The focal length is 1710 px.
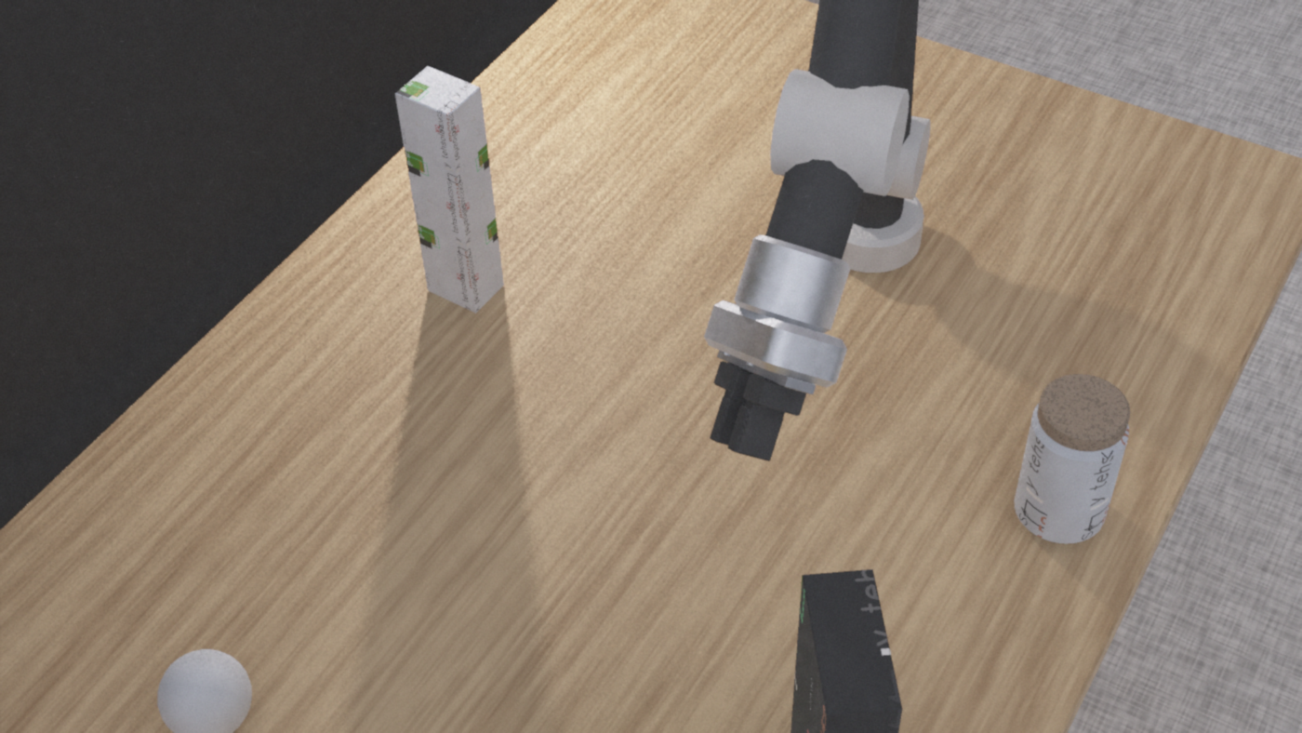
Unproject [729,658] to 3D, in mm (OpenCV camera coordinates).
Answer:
(51, 188, 1104)

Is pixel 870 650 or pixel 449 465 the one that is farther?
pixel 449 465

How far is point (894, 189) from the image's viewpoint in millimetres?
1283

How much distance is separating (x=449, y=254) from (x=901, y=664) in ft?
1.507

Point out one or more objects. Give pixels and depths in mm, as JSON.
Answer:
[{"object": "ball", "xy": [205, 693], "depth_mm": 1033}]

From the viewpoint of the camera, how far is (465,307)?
1.325 meters

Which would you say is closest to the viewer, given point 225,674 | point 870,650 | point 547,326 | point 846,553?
point 870,650

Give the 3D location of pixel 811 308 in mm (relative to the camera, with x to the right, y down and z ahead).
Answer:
(91, -33, 967)

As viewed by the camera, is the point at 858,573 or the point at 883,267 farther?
the point at 883,267

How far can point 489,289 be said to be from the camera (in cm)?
132.6

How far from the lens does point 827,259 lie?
0.966m

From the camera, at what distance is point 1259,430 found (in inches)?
85.74

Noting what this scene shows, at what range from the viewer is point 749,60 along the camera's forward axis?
1.532 metres

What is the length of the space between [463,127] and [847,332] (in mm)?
330

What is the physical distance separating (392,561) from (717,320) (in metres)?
0.307

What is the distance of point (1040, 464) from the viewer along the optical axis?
3.653 feet

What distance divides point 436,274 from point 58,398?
0.958 feet

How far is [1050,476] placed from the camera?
1.112 meters
